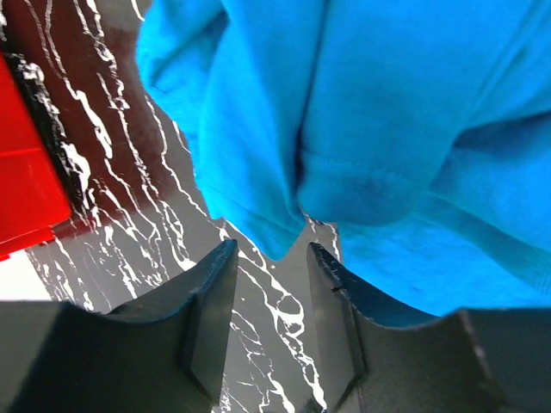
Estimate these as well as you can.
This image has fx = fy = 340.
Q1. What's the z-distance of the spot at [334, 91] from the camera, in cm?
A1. 8.1 cm

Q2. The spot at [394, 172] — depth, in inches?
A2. 3.2 in

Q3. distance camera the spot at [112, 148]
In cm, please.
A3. 24.2 cm

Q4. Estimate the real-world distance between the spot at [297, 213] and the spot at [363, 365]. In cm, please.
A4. 6.8 cm

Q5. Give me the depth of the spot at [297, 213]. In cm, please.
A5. 12.6 cm

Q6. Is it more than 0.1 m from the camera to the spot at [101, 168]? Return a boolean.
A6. true

